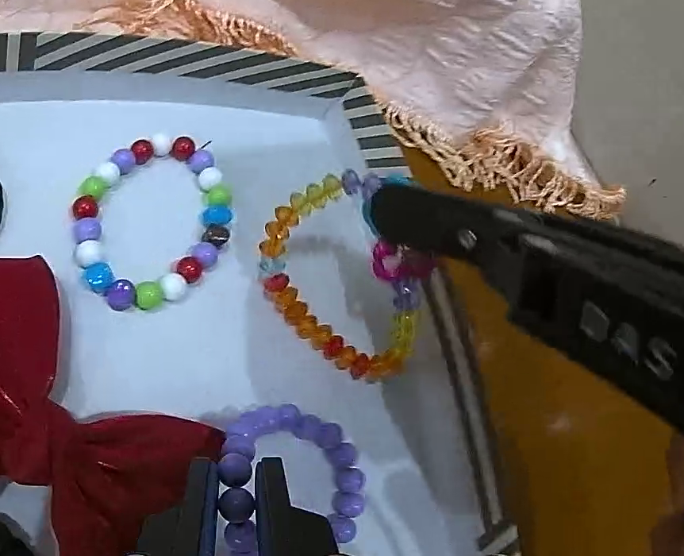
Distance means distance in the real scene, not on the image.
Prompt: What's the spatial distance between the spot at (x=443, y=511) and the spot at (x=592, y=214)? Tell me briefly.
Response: About 31.0cm.

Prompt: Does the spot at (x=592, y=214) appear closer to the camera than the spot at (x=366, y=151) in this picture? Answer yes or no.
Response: No

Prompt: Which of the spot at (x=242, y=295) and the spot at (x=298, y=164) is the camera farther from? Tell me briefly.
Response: The spot at (x=298, y=164) is further.

